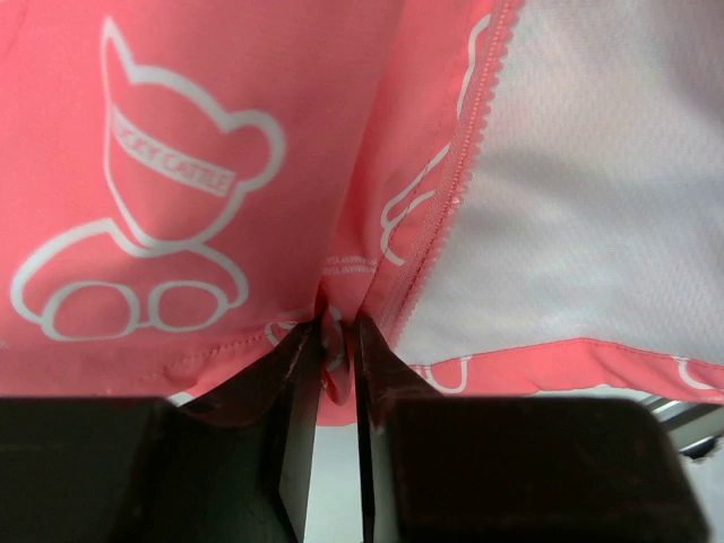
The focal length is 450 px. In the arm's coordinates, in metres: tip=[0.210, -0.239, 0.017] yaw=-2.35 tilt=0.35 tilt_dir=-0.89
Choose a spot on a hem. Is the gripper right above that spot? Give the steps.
Hem: pixel (209, 358)
Where the gripper would land: (337, 325)
Offset right in the picture ≈ -0.045 m
Offset up in the picture ≈ -0.013 m
Picture right, in the arm's axes = (cos(yaw), sin(yaw)) = (cos(-2.35), sin(-2.35)) = (-0.703, -0.711)
Picture up, in the arm's axes = (-sin(yaw), cos(yaw)) = (0.711, -0.703)
Move = offset right × picture right + offset up × picture up = -0.045 × (-0.703, -0.711) + (-0.013) × (0.711, -0.703) = (0.022, 0.041) m
Goal = tip + move = (0.210, -0.239) + (0.022, 0.041) = (0.232, -0.198) m
Distance to move = √(0.022² + 0.041²) = 0.047 m
Lined up (within 0.02 m)? 0.047 ≥ 0.02, so no
